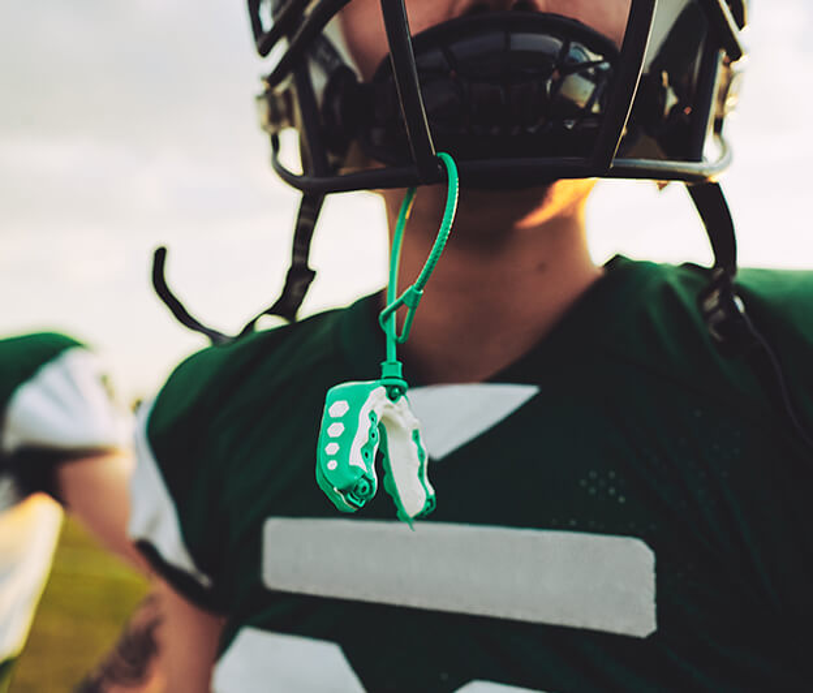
Estimate the distance from the camera to the chin strap buckle near column 726, row 315. Answer: The estimated depth of the chin strap buckle near column 726, row 315 from the camera is 61.1 centimeters.
Guess how far the black facemask is from the lens. Answer: In camera coordinates, the black facemask has a depth of 58.4 centimeters.
Please tell me the depth of the green tether loop as seen from the camera. Answer: The picture puts the green tether loop at a depth of 50.5 centimeters.
